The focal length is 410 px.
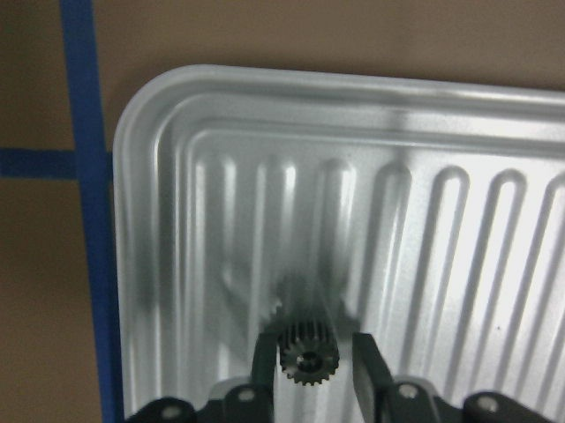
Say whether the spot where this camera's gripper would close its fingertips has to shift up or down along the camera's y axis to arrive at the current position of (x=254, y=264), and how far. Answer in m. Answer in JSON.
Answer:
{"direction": "up", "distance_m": 0.038}

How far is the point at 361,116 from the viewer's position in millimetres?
136

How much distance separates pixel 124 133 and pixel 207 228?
42mm

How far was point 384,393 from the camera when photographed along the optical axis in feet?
0.377

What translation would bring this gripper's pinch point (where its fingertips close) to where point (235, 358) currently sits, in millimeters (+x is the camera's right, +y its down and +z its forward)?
(-31, 0, 1)

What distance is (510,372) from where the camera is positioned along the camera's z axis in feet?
0.549

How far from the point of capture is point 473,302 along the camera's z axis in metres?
0.157

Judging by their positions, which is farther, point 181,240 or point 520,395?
point 520,395

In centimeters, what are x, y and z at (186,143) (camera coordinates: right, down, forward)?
(-3.2, -2.3, 13.7)

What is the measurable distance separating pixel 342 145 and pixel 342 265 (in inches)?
1.74

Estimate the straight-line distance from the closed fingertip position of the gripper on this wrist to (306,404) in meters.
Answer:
0.024

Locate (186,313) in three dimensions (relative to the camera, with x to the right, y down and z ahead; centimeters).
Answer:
(-3.7, 3.9, 15.5)

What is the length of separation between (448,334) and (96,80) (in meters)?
0.157

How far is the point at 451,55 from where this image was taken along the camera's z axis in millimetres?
134

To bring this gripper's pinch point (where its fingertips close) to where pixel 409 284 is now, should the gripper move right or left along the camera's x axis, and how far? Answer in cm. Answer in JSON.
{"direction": "right", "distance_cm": 3.5}

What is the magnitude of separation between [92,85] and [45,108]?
1.7 cm

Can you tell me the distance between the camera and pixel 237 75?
129 millimetres

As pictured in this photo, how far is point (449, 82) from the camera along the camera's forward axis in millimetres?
135

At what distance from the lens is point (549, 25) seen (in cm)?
13.3

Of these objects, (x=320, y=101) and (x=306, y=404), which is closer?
(x=320, y=101)

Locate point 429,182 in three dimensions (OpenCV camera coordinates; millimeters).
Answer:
(51, -10, 143)

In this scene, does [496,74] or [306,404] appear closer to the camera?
[496,74]

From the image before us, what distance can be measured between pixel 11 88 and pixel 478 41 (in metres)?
0.153

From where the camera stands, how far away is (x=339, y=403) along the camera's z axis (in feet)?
0.556

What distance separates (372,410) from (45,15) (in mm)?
158
